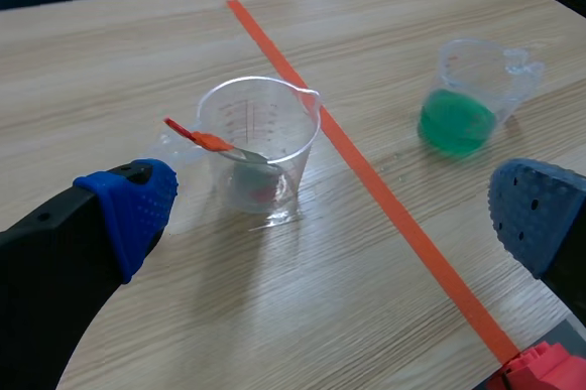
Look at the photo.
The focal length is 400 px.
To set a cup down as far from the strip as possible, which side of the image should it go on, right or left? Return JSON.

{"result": "left"}

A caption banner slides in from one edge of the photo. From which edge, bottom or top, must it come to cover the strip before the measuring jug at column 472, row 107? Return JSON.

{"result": "bottom"}

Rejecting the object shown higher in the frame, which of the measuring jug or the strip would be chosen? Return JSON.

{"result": "the strip"}

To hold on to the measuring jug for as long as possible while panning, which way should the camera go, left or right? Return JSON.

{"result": "right"}

